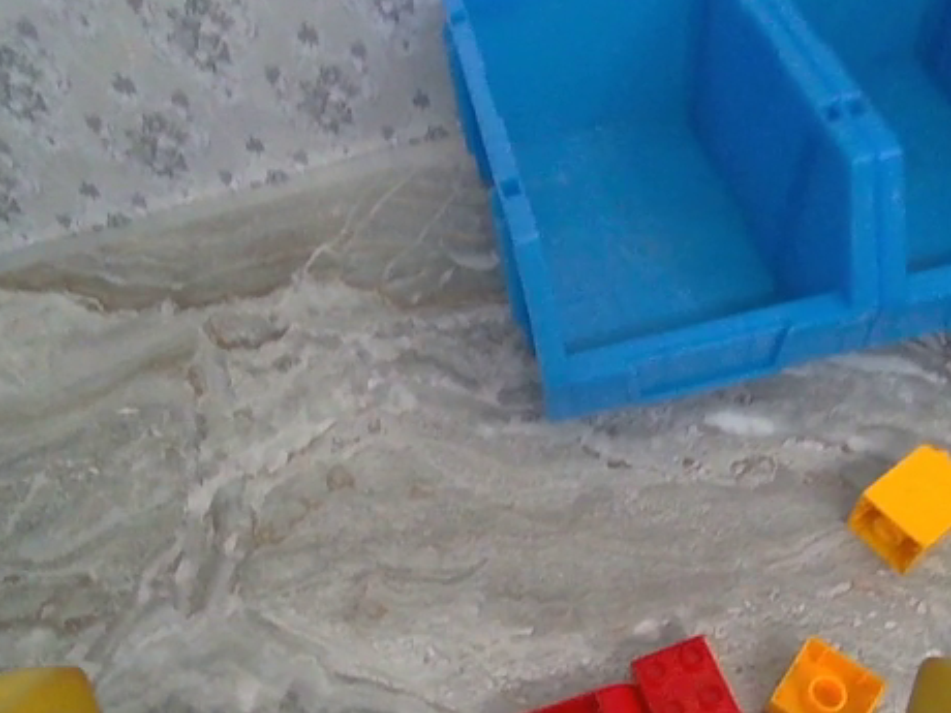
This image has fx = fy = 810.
Query: If someone looks at this photo as it is, which side, right or left, should they search for the blue bin at 776,139?
Result: Right.
Query: Relative to the blue bin at 776,139, is the camera's pointing error a leftward one?
Result: Yes.
